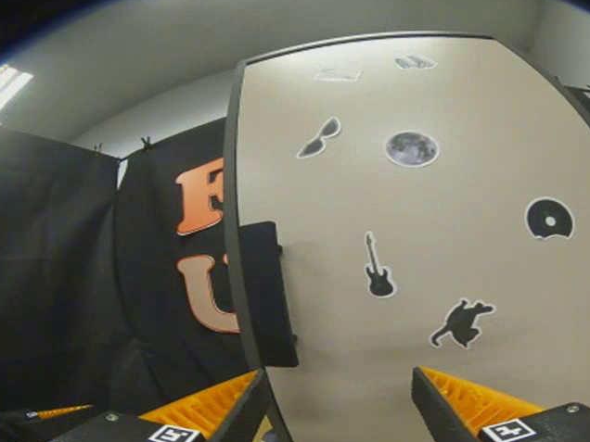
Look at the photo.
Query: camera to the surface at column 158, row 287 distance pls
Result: Measured from the camera, the surface at column 158, row 287 is 0.777 m away.
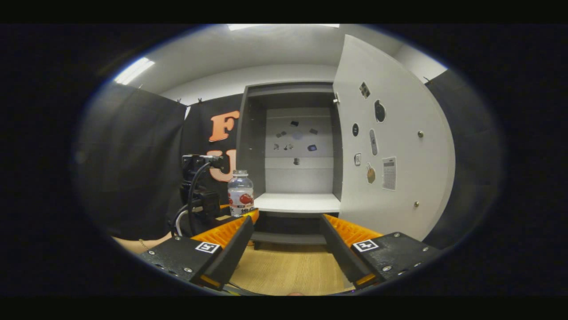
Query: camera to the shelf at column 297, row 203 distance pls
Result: Measured from the camera, the shelf at column 297, row 203 is 0.585 m away.
